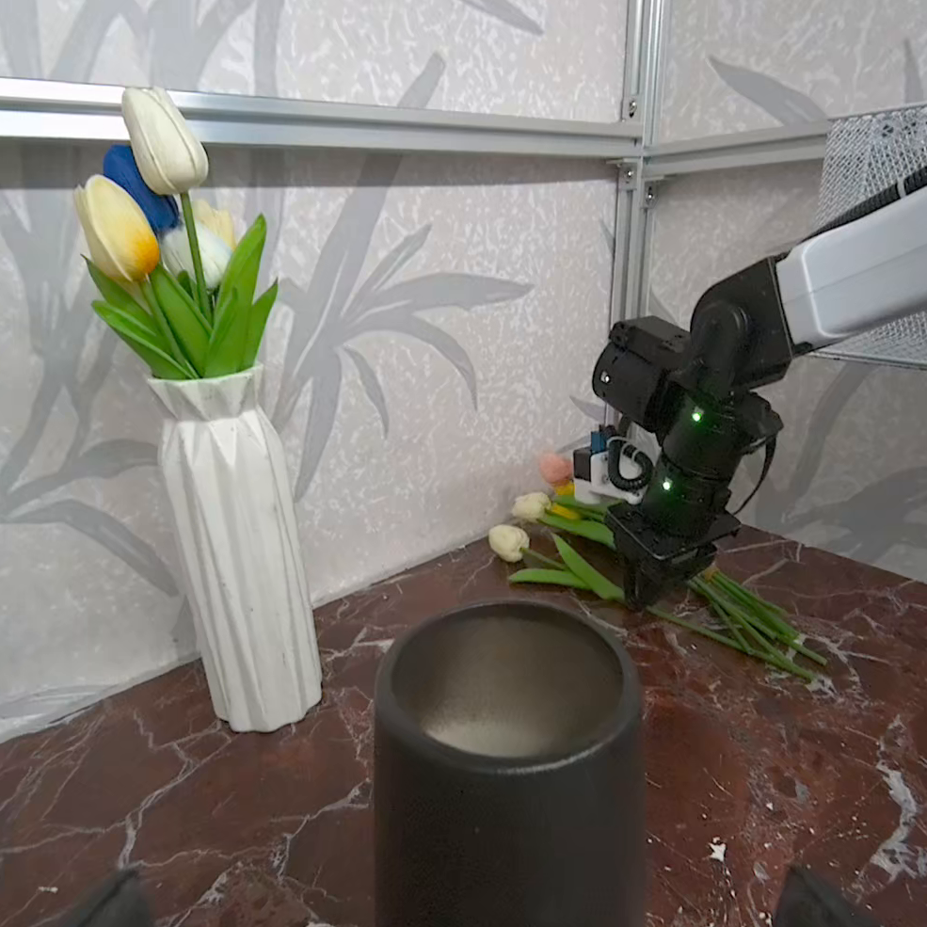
Query: If the arm picks up objects in order from the left of the image to the right, which does it grab first, the black cylinder at (509, 814) or the white ribbed vase at (241, 569)?
A. the white ribbed vase
B. the black cylinder
Result: A
Query: Would the lens need a longer focus distance for the white ribbed vase at (241, 569) than for the black cylinder at (509, 814)?
A. yes
B. no
Result: A
Query: Is less or more of the white ribbed vase at (241, 569) found on the photo's right half than on its left half?
A. less
B. more
Result: A
Query: In a camera coordinate system whose z axis points into the scene, would the black cylinder at (509, 814) sit at a lower z than the white ribbed vase at (241, 569)?
A. yes
B. no
Result: A
Query: Scanning this photo from top to bottom, which of the black cylinder at (509, 814) or the white ribbed vase at (241, 569) do you reach last?
A. the white ribbed vase
B. the black cylinder
Result: B
